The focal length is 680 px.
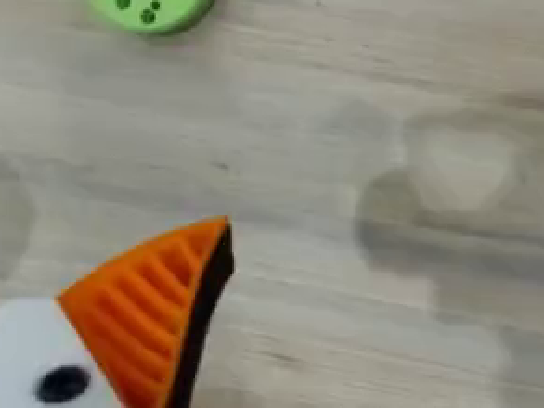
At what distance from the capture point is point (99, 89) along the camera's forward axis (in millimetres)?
494

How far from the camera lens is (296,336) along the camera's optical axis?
1.573ft

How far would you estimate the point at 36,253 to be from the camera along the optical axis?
0.52 metres

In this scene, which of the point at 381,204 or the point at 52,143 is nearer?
the point at 381,204

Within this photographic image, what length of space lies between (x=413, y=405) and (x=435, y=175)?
0.530 ft

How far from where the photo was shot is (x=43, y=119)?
0.51 metres

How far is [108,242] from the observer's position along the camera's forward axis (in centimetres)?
50.5

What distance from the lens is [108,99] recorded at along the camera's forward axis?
1.619 feet

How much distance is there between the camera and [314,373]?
47.9cm

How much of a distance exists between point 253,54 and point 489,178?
0.18 metres

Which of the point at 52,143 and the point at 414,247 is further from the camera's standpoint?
the point at 52,143

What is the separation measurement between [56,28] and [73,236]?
145 mm

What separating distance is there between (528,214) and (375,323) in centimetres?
12.8

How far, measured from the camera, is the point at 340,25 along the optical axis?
45.0cm

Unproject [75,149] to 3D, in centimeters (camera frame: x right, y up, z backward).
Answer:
(-13.5, 3.8, -50.3)

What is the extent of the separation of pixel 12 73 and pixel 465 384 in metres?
0.38

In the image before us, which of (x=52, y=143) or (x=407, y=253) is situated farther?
(x=52, y=143)

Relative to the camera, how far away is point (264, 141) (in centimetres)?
47.0

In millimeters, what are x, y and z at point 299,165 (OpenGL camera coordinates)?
(20, 26, -466)

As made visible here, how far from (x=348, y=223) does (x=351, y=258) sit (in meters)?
0.03

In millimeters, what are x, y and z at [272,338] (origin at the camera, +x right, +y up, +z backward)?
(1, -95, -484)
